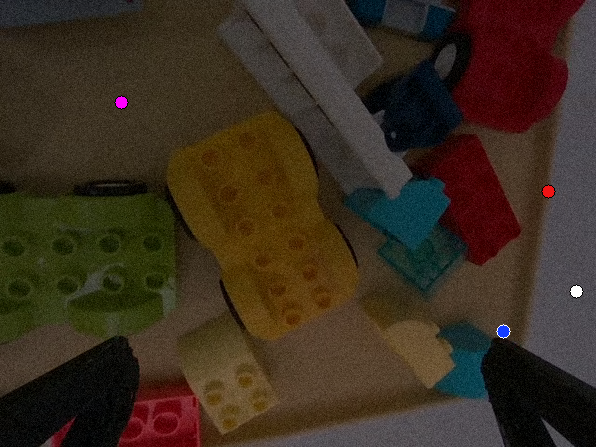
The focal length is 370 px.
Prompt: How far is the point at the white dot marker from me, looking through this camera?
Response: 25.1 centimeters

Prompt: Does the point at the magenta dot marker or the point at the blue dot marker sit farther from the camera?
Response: the point at the blue dot marker

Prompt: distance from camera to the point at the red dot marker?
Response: 21.5 centimeters

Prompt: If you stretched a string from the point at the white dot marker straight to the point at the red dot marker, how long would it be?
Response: 8.7 centimeters

